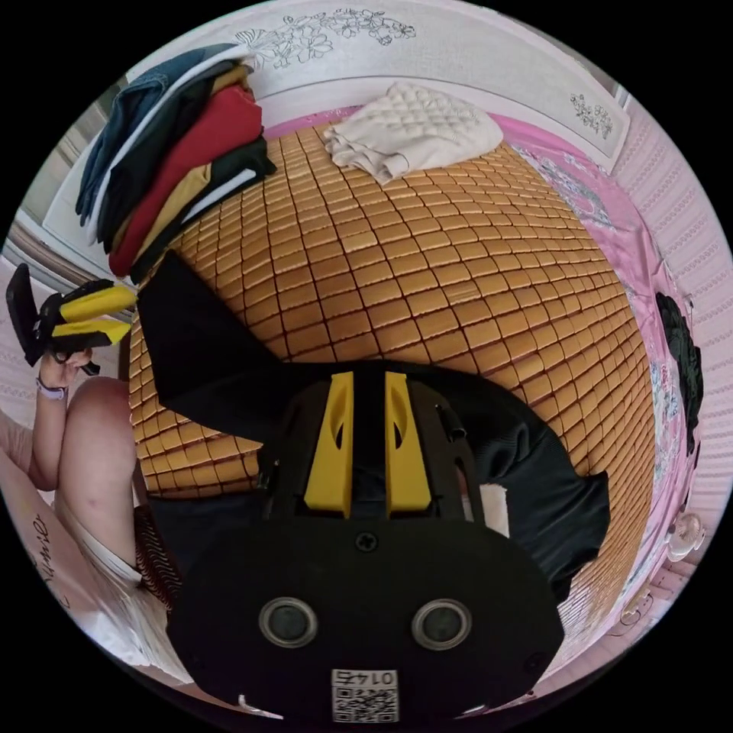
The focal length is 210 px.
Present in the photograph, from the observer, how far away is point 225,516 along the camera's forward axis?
0.617 ft

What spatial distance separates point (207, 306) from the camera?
0.23 metres

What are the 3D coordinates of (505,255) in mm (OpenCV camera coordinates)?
(191, -163, 232)

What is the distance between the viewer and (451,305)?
0.730ft

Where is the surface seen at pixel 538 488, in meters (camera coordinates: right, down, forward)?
(0.192, 0.128, 0.172)

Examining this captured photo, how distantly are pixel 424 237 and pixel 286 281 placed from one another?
184 millimetres

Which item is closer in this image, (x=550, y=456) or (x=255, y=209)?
(x=550, y=456)

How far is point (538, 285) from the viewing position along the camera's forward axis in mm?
223

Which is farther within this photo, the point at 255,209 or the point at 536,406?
the point at 255,209

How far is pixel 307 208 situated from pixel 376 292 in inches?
7.32

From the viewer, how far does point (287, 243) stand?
24.6cm

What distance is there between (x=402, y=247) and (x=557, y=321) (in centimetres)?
22.9

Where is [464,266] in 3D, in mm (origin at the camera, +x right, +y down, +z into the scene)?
(121, -133, 230)

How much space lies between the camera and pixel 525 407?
7.58 inches

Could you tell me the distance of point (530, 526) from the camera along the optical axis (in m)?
0.17

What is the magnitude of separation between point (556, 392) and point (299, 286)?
337 millimetres

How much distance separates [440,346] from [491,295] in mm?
97

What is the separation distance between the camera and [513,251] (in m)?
0.23

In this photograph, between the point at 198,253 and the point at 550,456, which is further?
the point at 198,253

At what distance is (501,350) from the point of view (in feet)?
0.69

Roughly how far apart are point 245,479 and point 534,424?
324 mm
